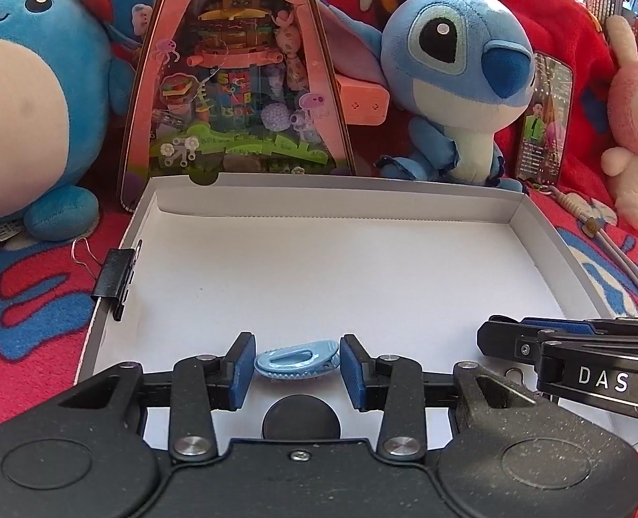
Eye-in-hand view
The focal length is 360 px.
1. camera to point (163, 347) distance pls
16 cm
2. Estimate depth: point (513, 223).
28 cm
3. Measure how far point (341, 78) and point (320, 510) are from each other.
27 cm
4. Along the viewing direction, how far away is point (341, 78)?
25 cm
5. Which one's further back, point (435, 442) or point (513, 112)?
Point (513, 112)
